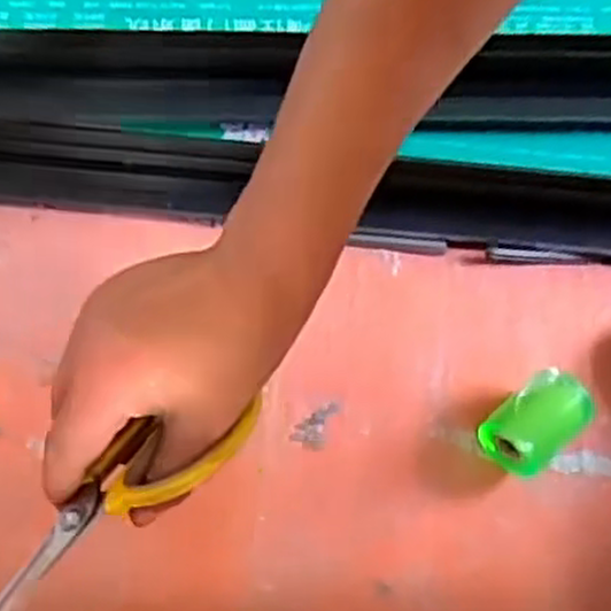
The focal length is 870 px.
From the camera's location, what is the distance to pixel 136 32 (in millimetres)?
536

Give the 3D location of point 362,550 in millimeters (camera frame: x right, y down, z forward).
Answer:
(34, 147, 517)

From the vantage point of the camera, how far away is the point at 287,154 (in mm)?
349

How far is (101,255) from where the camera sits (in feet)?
1.987

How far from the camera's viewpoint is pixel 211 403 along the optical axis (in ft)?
1.146

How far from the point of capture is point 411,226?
63.2 cm

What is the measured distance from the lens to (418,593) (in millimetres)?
509

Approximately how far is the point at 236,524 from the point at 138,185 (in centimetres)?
26.0

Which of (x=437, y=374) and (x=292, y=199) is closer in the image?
(x=292, y=199)

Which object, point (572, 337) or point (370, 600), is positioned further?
point (572, 337)

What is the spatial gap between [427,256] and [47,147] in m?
0.273

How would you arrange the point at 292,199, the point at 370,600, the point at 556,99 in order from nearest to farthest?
the point at 292,199
the point at 370,600
the point at 556,99

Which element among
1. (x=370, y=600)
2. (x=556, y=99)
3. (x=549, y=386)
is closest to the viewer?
(x=370, y=600)

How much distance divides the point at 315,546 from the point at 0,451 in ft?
0.659

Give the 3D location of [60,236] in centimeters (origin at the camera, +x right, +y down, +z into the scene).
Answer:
(-17.0, -4.7, 60.0)

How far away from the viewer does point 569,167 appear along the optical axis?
0.618 metres

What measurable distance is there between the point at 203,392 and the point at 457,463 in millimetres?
265

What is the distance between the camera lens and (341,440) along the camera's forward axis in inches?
22.01

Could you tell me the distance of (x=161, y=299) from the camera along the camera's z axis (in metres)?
0.346

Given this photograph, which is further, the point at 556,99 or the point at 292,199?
the point at 556,99

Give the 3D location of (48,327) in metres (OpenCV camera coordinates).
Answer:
(-0.171, 0.015, 0.571)

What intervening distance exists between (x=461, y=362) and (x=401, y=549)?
14.4 cm

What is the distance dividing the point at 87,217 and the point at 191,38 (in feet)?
0.462
